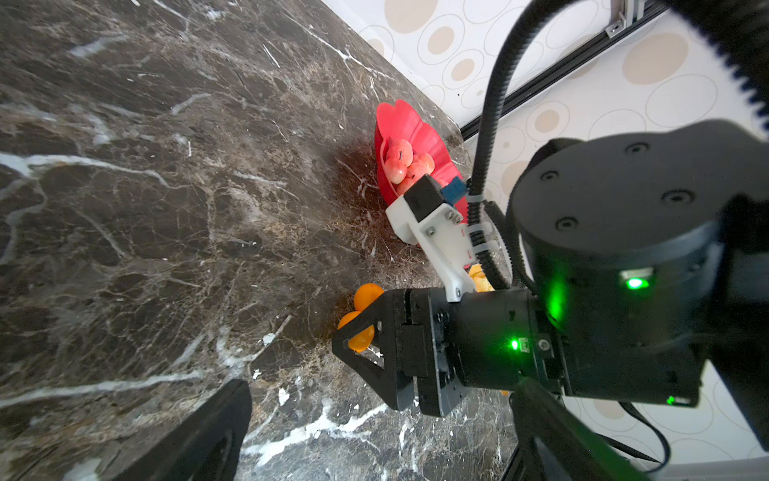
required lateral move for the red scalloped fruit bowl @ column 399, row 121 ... right
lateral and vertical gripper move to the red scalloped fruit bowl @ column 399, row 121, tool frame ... 29 mm right / 53 mm up
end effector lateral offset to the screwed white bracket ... 44 mm right
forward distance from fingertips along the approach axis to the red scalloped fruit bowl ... 392 mm
